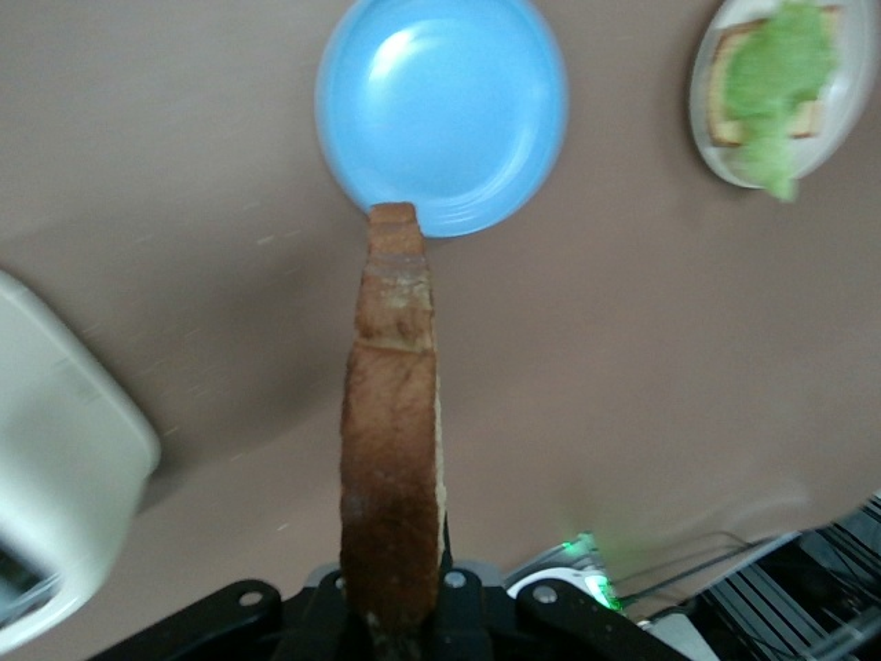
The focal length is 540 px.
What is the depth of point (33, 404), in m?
0.348
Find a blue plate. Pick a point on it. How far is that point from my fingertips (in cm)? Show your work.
Where the fingertips would meet: at (411, 538), depth ≈ 16.4 cm
Blue plate: at (442, 92), depth ≈ 42.9 cm
Forward = object depth − fingertip depth = 42.9 − 16.4 = 26.5 cm
Right of the fingertips ≈ 0.8 cm
Down from the fingertips ≈ -25.9 cm
Distance = √(forward² + right² + down²) = √(26.5² + 0.8² + (-25.9)²) = 37.1 cm
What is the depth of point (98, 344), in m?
0.437
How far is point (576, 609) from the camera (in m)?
0.105
